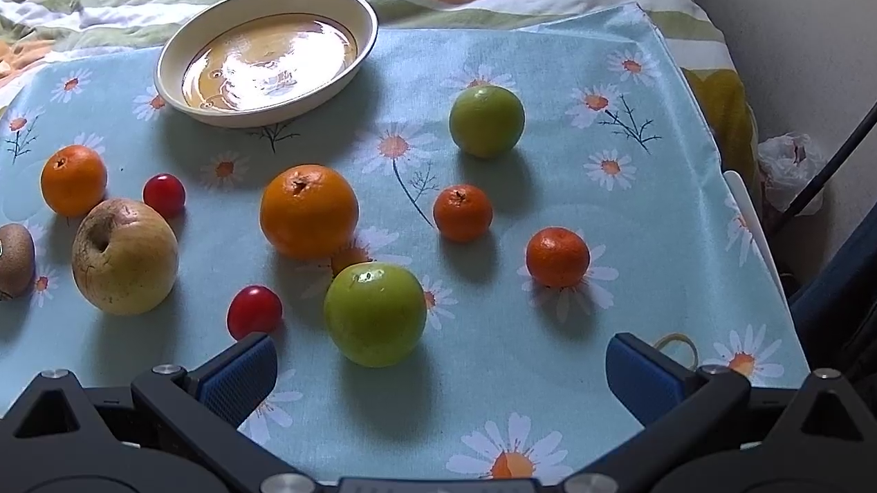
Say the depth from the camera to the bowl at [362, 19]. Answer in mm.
433 millimetres
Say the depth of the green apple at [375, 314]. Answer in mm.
249 millimetres
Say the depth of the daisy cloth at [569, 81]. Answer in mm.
424 millimetres
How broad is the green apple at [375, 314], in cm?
5.3 centimetres
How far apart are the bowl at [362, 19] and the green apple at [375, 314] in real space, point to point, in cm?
29.2 centimetres
